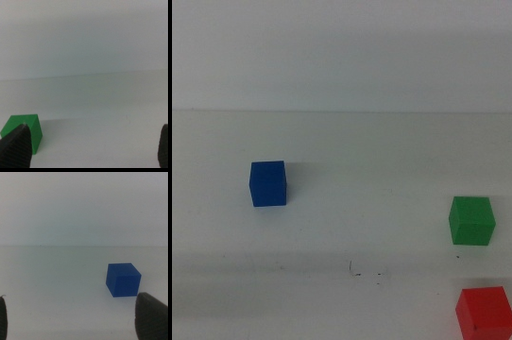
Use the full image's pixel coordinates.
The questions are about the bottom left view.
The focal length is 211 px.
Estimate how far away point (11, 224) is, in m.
0.611
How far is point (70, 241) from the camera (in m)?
0.642
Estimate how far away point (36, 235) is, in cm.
62.9
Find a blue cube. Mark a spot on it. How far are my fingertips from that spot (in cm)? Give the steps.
Where the fingertips would meet: at (70, 311), depth ≈ 11.9 cm
Blue cube: at (123, 280), depth ≈ 41.3 cm
Ahead = object depth - fingertip depth = 41.3 - 11.9 = 29.4 cm
Right of the fingertips ≈ 11.3 cm
Down from the fingertips ≈ 1.7 cm
Straight-line distance = √(ahead² + right² + down²) = √(29.4² + 11.3² + 1.7²) = 31.5 cm
